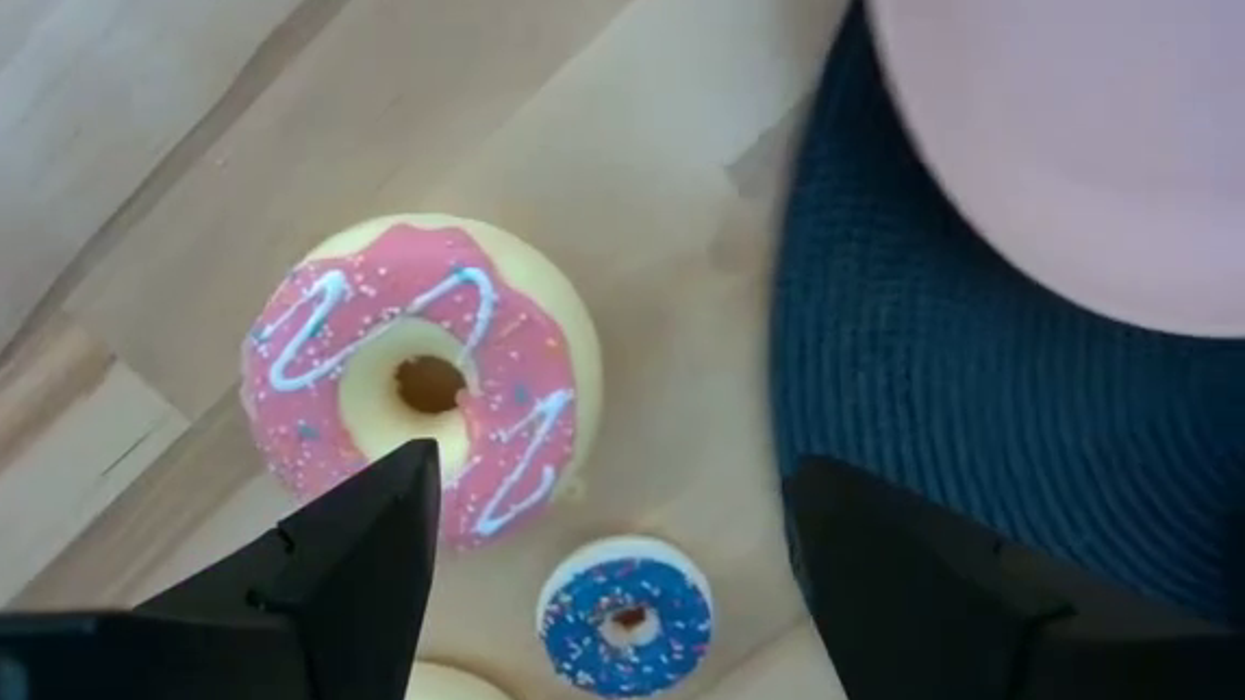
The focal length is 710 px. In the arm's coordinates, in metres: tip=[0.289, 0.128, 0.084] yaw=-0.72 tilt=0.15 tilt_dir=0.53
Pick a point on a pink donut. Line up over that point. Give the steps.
Pink donut: at (424, 379)
Where the gripper would land: (590, 392)
Gap right in the picture ≈ -0.040 m
Gap up in the picture ≈ -0.001 m
Picture right, in the arm's axes = (cos(yaw), sin(yaw)) = (cos(-0.72), sin(-0.72)) = (0.752, -0.659)
Picture up, in the arm's axes = (-sin(yaw), cos(yaw)) = (0.659, 0.752)
Move = gap right × picture right + gap up × picture up = -0.040 × (0.752, -0.659) + (-0.001) × (0.659, 0.752) = (-0.031, 0.026) m
Target = tip + move = (0.289, 0.128) + (-0.031, 0.026) = (0.258, 0.154) m
Length of the move = √((-0.031)² + 0.026²) = 0.040 m
Lined up before the move (within 0.02 m)? 0.040 ≥ 0.02, so no
